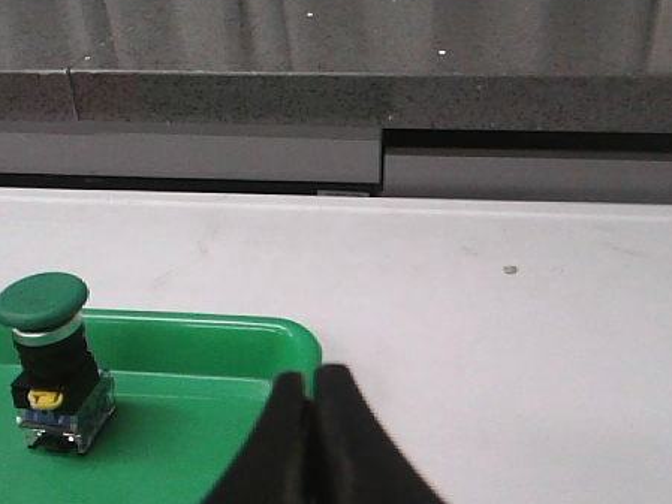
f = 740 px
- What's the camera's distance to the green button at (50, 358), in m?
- 0.312 m
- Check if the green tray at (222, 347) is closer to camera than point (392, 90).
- yes
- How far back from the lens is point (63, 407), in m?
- 0.320 m
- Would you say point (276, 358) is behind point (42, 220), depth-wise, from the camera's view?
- no
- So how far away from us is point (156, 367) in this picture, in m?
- 0.385 m
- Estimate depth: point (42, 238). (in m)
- 0.512 m
